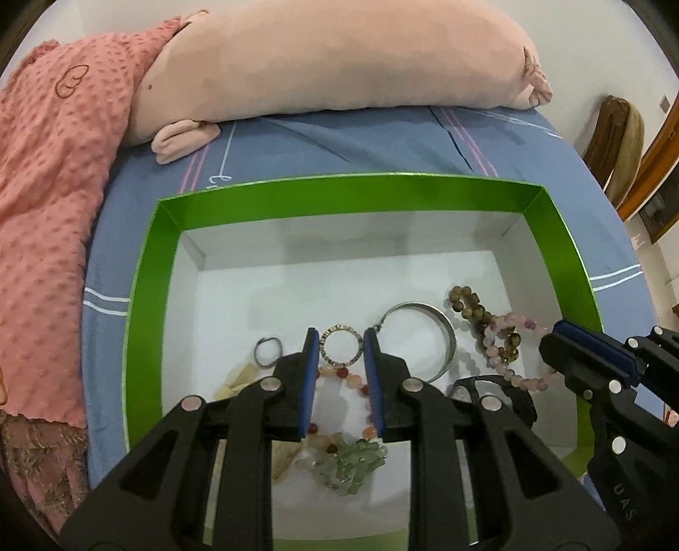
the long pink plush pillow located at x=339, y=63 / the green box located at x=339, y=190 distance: 18 cm
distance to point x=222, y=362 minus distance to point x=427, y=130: -12 cm
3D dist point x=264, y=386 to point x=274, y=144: 26 cm
